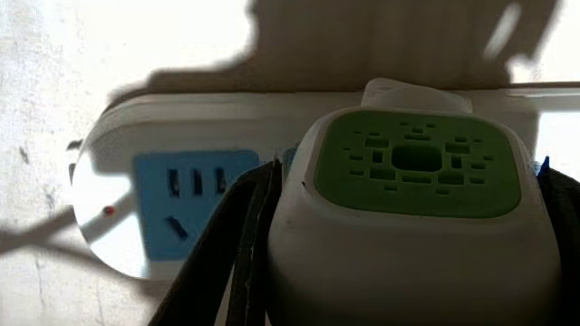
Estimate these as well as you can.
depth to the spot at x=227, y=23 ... 18.9 cm
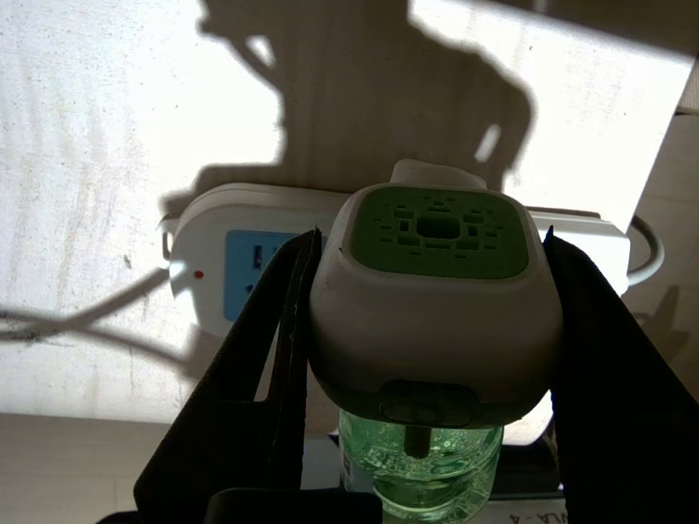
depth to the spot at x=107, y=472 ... 122.1 cm
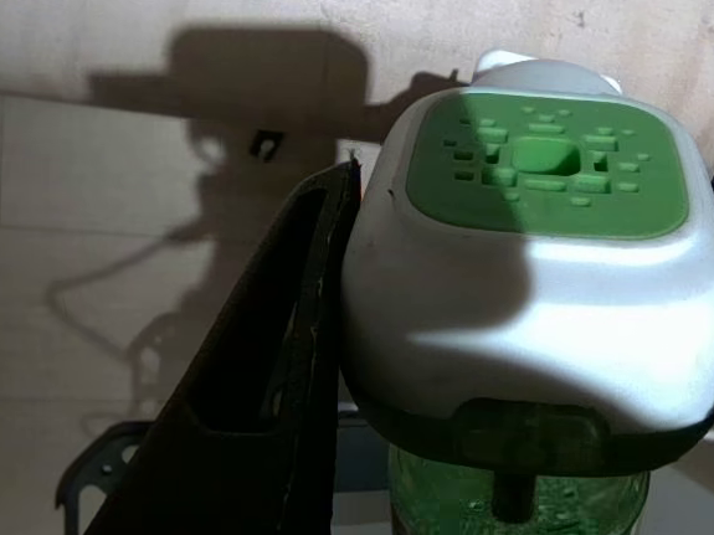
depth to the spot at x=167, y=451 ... 7.7 cm
